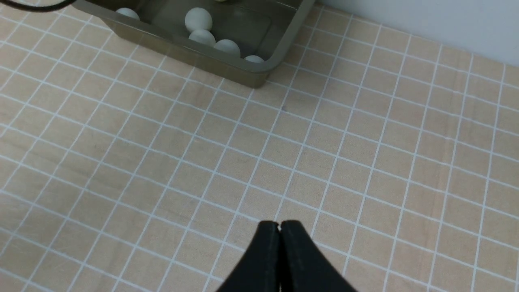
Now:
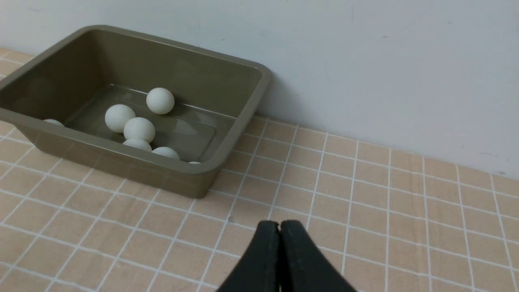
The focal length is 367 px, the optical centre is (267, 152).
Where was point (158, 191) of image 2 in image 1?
[222, 80]
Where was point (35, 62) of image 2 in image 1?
out of view
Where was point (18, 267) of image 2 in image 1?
[120, 137]
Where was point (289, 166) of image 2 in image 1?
[339, 59]
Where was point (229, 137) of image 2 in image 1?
[287, 36]
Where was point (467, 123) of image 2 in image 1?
out of view
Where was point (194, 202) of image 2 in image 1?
[252, 91]
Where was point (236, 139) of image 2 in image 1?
[293, 38]
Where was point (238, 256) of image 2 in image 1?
[289, 139]
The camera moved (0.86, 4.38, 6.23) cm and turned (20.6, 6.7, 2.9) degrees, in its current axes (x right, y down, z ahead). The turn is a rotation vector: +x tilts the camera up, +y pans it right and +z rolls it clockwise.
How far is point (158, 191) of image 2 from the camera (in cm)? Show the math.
In image 1: (222, 80)
Lens distortion: small
Corrected for the turn = (222, 80) rotated by (-20.6, -6.7, -2.9) degrees = (177, 217)
Parallax in y = 217 − 191 = 26 px
Pixels from centre = 217 − 152 = 65 px
Depth = (focal length × move down − pixels from centre × move ahead) / parallax = (367 × 4.38 − 65 × 6.23) / 26 = (1607.46 − 404.95) / 26 = 1202.51 / 26 = 46.3 cm
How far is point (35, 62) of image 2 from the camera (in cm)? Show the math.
In image 1: out of view, so can't triangulate
Depth by eye ≈ 49.2 cm
